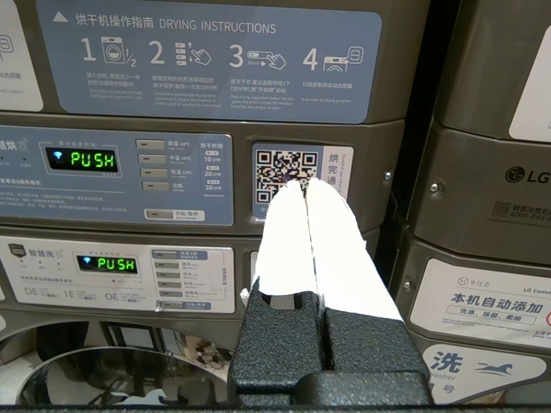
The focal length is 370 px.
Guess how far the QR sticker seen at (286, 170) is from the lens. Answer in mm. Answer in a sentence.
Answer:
From the lens, the QR sticker seen at (286, 170) is about 376 mm away.
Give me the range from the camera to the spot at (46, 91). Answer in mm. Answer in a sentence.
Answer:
The z-distance from the camera to the spot at (46, 91) is 332 mm.
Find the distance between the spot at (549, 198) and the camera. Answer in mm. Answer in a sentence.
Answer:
Looking through the camera, the spot at (549, 198) is about 356 mm away.
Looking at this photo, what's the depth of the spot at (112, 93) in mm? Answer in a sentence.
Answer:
Measured from the camera, the spot at (112, 93) is 332 mm away.
